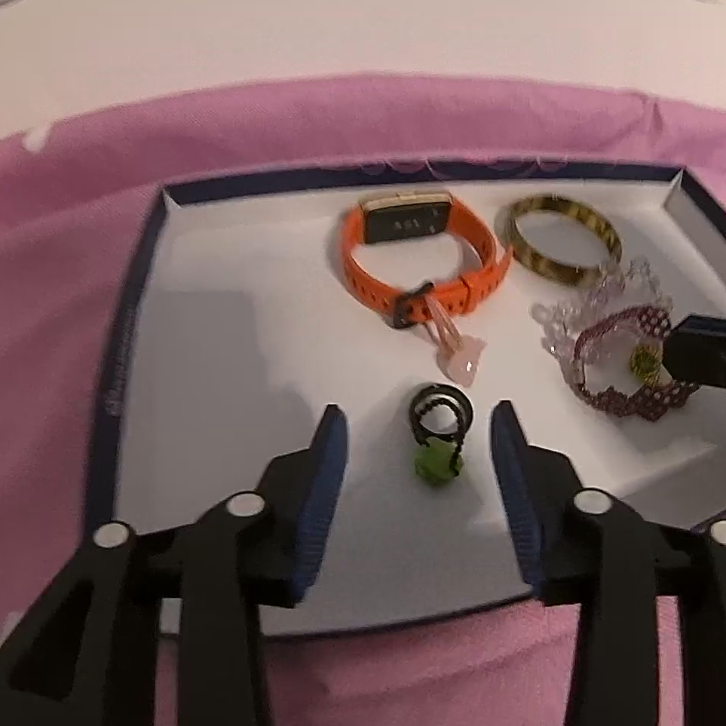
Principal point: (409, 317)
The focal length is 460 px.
Q1. In cm, what is the displacement from the camera's optical center to the green bead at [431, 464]? Use the axes x right, y forward, z up.
A1. (0.5, 13.8, -5.1)

Q2. Give three numbers, x, y, z, in cm: the position of the orange watch relative to the camera, with axes x right, y forward, z up.
A2. (-0.5, 20.6, 3.7)

